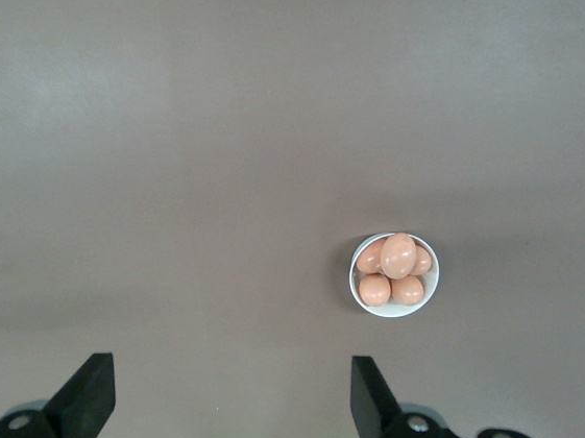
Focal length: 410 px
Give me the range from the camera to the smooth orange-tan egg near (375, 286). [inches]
21
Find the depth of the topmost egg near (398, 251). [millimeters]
518
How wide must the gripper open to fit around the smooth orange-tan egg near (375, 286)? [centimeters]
4
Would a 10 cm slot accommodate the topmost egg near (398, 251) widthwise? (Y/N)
Y
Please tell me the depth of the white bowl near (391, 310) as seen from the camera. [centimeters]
57
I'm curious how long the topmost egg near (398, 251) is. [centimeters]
6
